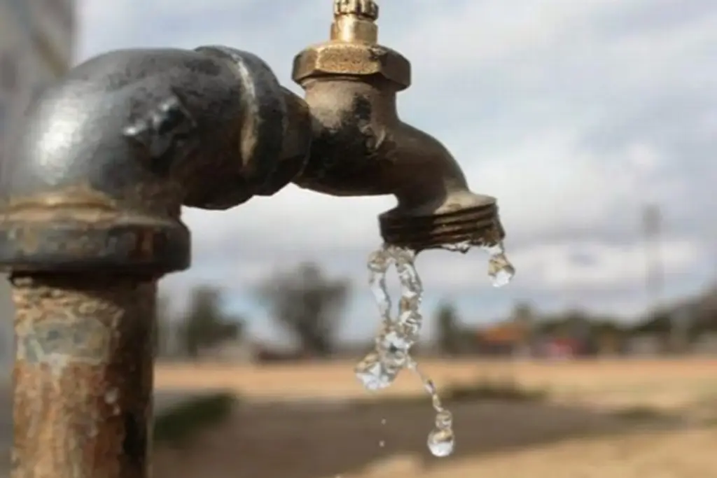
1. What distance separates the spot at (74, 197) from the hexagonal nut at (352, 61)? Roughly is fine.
The vector from the spot at (74, 197) to the hexagonal nut at (352, 61) has a length of 0.08 m.
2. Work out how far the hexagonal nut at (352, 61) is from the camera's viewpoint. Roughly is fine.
The camera is separated from the hexagonal nut at (352, 61) by 0.38 m.
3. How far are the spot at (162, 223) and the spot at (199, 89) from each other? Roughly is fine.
The Euclidean distance from the spot at (162, 223) to the spot at (199, 89) measures 0.03 m.
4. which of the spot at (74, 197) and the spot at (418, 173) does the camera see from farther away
Ranking the spot at (74, 197) and the spot at (418, 173) by depth, the farther comes out as the spot at (418, 173).
